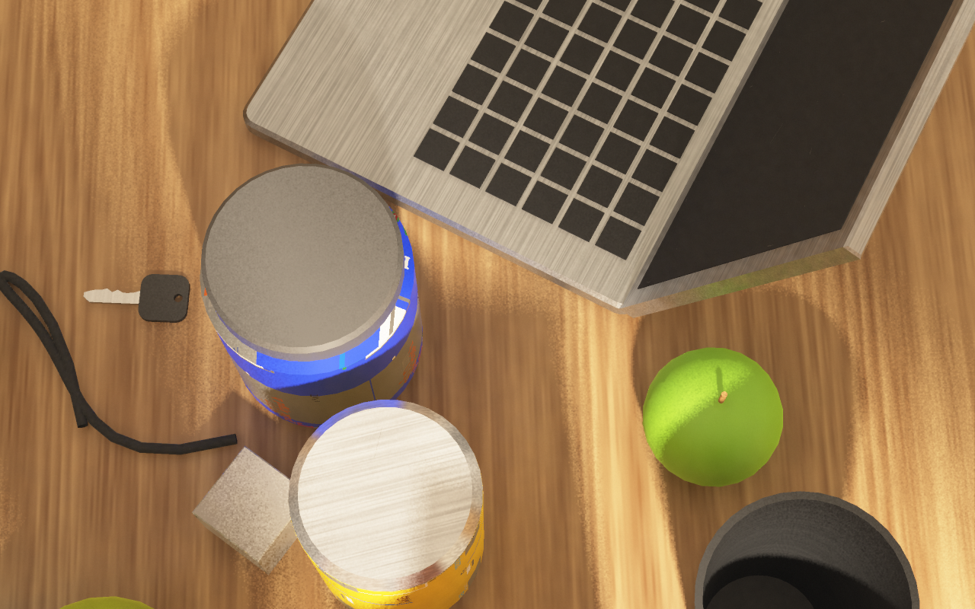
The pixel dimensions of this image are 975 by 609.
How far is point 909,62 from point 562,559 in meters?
0.262

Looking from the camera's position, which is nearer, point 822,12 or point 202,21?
point 822,12

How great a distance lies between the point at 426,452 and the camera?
2.039 feet

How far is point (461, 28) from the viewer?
0.786 meters

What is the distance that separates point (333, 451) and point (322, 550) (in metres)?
0.038

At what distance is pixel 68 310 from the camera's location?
2.477ft

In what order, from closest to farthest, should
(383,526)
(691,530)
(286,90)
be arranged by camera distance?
(383,526), (691,530), (286,90)

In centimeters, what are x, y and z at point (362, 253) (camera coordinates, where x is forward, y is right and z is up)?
(64.1, -4.9, 2.0)

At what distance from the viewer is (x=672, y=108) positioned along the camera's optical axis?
77.2cm

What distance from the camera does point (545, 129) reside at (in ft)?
2.523

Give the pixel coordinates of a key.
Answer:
[151,298]

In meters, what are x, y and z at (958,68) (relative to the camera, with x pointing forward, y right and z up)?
(0.793, 0.229, 0.114)

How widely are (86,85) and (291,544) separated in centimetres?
24.8

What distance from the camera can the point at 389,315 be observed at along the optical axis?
2.132 ft

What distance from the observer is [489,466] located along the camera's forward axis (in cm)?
73.2

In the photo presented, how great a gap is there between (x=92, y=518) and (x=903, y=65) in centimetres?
39.5

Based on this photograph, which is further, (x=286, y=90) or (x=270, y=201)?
(x=286, y=90)

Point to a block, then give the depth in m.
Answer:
(250,510), 0.690 m

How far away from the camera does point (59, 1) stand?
0.805 meters
